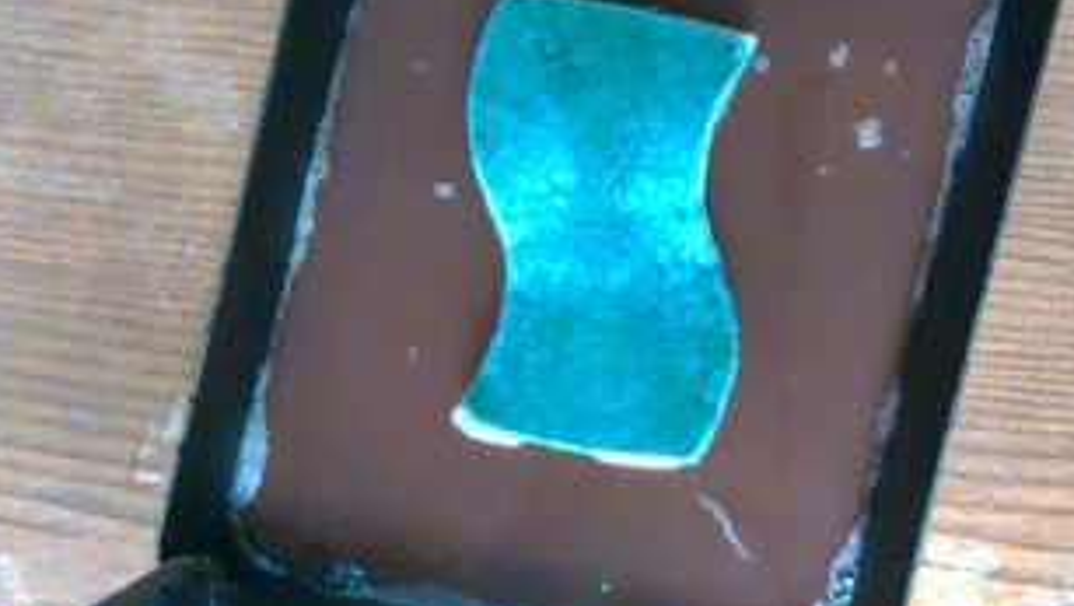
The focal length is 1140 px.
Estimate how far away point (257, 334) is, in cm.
30.4
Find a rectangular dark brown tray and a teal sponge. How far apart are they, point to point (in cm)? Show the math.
Rectangular dark brown tray: at (897, 117), depth ≈ 32.1 cm
Teal sponge: at (592, 222), depth ≈ 29.3 cm
Offset in the image plane ≈ 8.8 cm
Depth offset = 32.1 - 29.3 = 2.8 cm
Total distance = √(offset in the image plane² + depth offset²) = √(8.8² + 2.8²) = 9.2 cm
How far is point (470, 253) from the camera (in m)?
0.315
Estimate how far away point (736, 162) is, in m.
0.319
